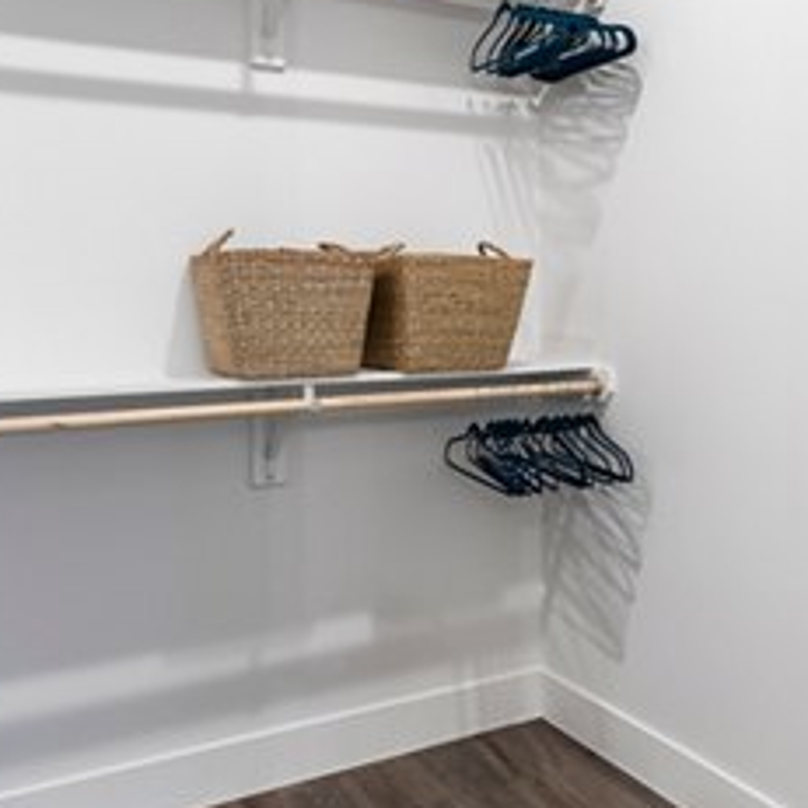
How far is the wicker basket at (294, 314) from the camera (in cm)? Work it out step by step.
Edge pixels: (188, 284), (373, 284)
Real size ~ 31.5 cm
Apparent size = 373 - 188 = 185 px
Focal length ~ 980 px
Distance = focal length * real size / apparent size = 980 * 31.5 / 185 = 166.9 cm
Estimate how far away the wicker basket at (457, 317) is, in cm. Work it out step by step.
Edge pixels: (369, 308), (525, 308)
Real size ~ 28.7 cm
Apparent size = 525 - 369 = 156 px
Distance = focal length * real size / apparent size = 980 * 28.7 / 156 = 180.3 cm
